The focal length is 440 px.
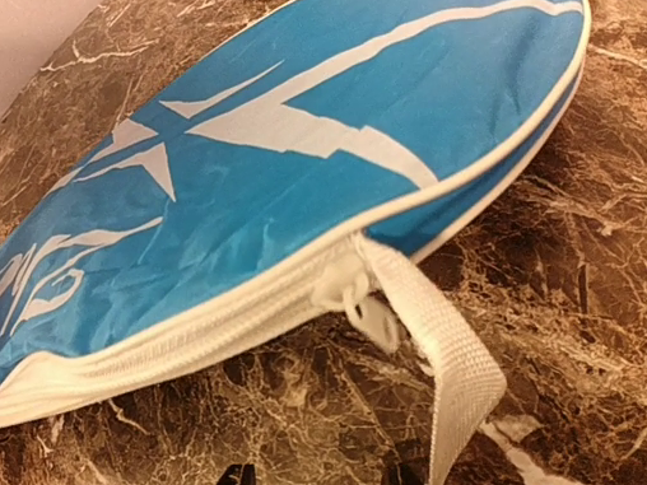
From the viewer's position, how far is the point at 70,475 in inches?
6.59

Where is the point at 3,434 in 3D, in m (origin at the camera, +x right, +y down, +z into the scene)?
(-0.197, 0.116, 0.199)

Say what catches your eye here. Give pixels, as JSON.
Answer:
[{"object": "white webbing strap", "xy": [450, 350]}]

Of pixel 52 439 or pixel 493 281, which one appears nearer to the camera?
pixel 493 281

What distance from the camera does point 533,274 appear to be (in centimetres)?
13.4

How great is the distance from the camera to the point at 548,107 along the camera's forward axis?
0.09 metres

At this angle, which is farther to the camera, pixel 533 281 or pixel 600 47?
pixel 600 47

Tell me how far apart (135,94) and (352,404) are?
0.901 feet

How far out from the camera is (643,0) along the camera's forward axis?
163 millimetres

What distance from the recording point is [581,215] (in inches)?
5.32

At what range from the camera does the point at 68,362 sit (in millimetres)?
94

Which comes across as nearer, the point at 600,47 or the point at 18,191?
the point at 600,47

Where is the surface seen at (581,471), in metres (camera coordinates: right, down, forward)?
(0.076, 0.066, 0.100)

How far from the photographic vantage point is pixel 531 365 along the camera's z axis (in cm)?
12.1

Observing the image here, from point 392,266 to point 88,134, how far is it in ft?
1.01

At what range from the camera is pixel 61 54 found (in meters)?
0.46

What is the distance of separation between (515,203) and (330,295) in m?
0.09

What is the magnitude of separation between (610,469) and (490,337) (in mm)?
58
